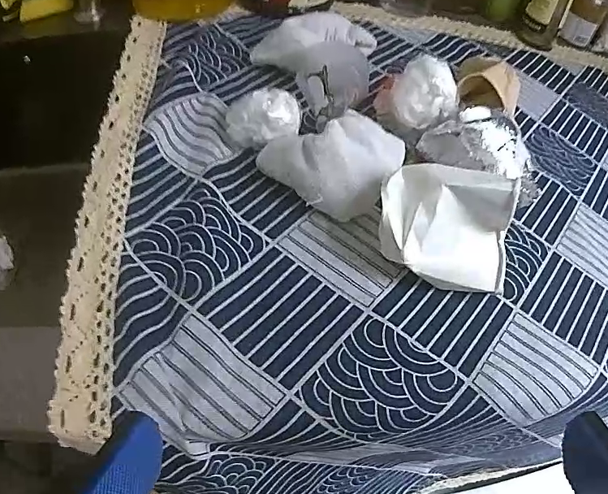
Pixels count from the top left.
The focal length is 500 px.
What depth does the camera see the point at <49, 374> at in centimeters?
25.9 centimetres
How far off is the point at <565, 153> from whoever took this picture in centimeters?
43.0 centimetres
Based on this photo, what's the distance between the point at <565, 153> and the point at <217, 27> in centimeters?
36.0 centimetres
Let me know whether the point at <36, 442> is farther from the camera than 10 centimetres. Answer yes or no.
yes
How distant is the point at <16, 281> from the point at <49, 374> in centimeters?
29.9 centimetres
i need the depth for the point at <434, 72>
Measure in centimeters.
32.8 centimetres
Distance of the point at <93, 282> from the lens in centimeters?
28.9 centimetres
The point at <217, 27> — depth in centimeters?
45.8 centimetres
